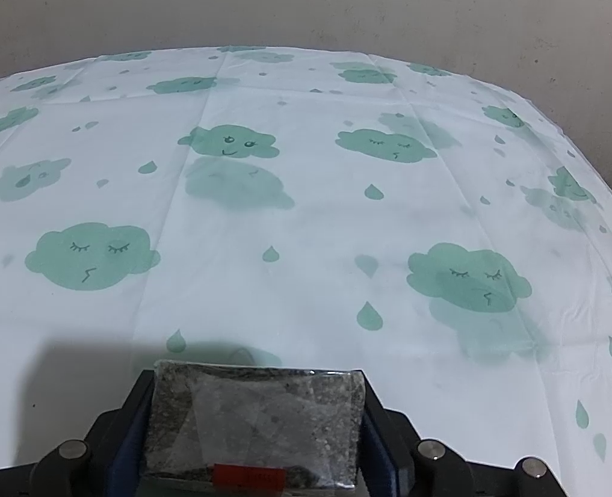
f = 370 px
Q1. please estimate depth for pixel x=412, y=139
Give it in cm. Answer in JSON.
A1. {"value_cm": 26.2}

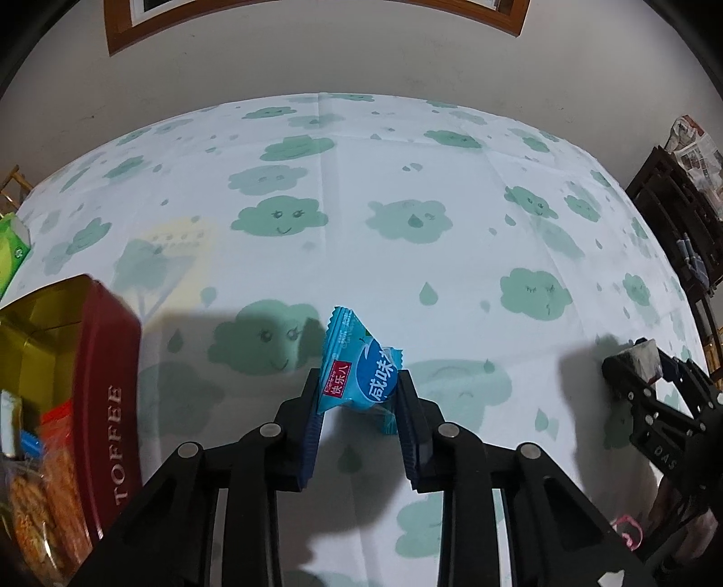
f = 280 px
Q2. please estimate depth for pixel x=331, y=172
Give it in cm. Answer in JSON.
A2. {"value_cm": 21.1}

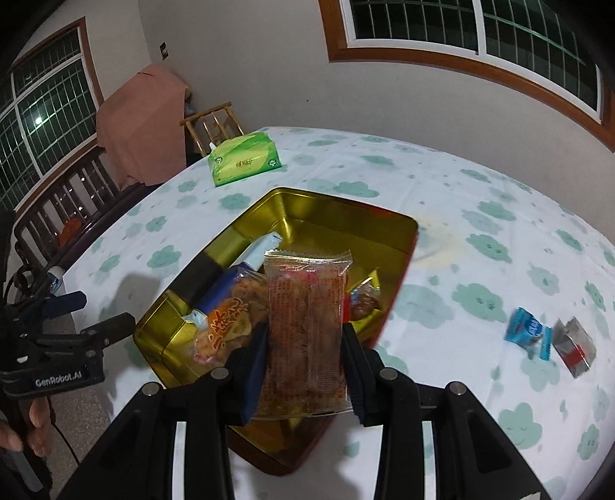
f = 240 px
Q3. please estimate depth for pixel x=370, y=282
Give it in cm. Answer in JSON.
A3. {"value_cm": 18.9}

